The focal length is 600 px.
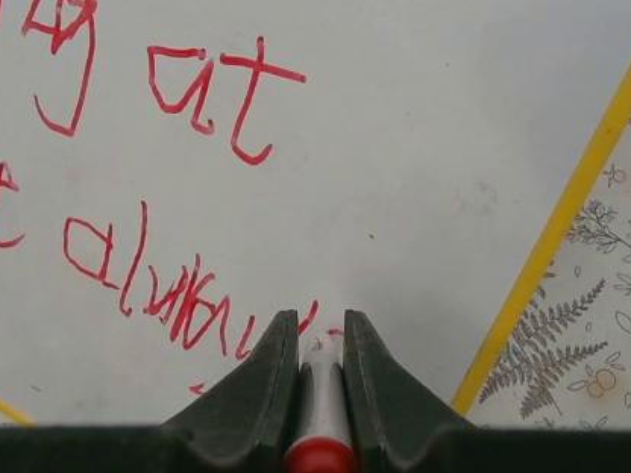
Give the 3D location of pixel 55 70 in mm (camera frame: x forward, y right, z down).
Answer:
(213, -92, -59)

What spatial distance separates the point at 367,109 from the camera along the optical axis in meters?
0.17

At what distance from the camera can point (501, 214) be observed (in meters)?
0.17

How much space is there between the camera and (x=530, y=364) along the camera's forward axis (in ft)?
0.86

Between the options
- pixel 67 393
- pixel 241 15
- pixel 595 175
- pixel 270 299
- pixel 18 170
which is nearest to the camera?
pixel 595 175

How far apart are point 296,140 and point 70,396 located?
0.17 m

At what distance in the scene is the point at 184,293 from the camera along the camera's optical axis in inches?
8.76

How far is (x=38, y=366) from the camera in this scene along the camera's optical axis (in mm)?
270

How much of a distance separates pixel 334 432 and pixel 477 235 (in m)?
0.10

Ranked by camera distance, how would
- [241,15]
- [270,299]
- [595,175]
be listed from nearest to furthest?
[595,175]
[241,15]
[270,299]

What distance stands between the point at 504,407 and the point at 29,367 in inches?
8.49

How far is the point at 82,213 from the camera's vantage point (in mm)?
230

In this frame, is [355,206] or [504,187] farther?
[355,206]

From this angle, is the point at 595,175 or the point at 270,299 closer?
the point at 595,175

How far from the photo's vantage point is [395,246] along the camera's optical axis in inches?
7.20

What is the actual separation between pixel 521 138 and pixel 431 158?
2.5 centimetres

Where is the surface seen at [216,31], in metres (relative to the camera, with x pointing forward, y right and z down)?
(0.184, -0.030, -0.063)

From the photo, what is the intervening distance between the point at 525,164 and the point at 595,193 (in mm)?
138

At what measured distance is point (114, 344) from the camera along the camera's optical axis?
24.6 cm

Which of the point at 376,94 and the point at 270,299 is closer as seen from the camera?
the point at 376,94

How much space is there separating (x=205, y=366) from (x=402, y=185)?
0.11 meters

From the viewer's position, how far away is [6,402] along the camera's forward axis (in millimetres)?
289

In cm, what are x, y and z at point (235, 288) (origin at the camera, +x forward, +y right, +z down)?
(21.2, -2.8, 1.9)
